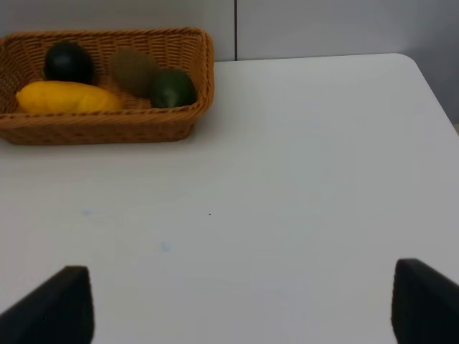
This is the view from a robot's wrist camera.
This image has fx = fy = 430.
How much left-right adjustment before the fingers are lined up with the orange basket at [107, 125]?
13.7 centimeters left
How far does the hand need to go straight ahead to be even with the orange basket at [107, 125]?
36.2 centimeters
